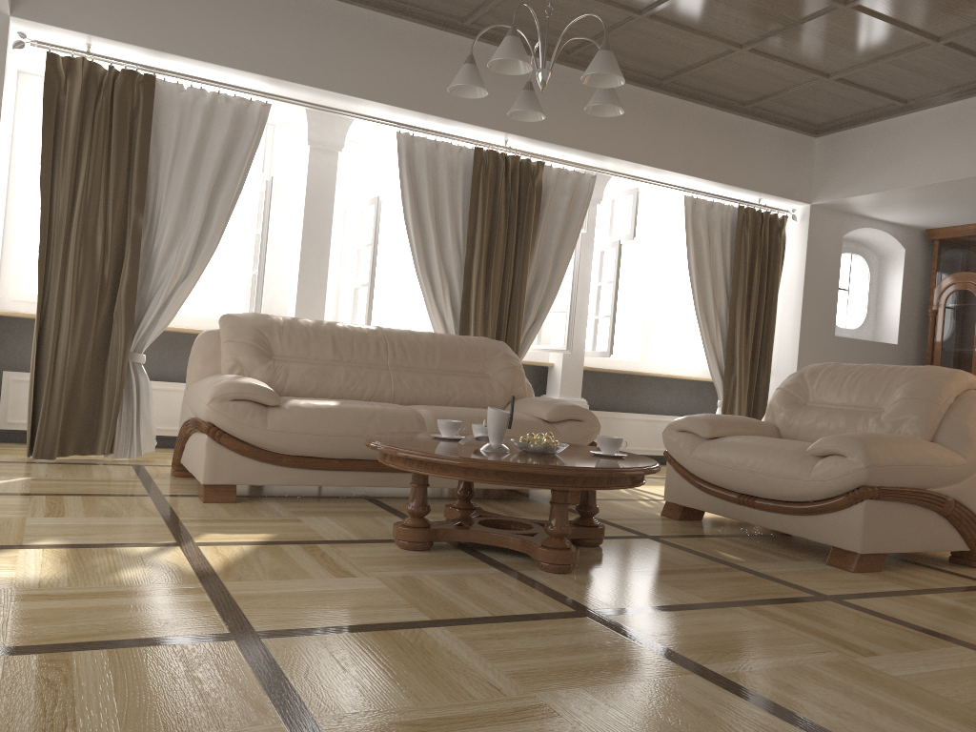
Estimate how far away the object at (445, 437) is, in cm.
353.5
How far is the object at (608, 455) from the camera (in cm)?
337.6
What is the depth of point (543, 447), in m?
3.236
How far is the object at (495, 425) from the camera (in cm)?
316.1
